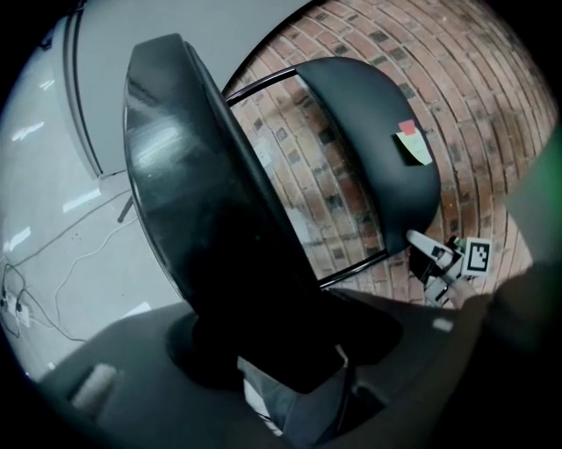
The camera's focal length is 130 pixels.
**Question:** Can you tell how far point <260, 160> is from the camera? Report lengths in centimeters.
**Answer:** about 46.7 cm

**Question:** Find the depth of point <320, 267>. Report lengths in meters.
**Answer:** about 0.504 m

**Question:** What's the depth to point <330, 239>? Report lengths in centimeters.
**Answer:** about 42.9 cm

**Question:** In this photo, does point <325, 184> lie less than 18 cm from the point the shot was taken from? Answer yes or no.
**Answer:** no

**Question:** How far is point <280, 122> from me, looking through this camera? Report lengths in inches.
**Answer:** about 14.4 in

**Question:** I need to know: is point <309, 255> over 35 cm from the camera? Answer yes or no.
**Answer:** yes

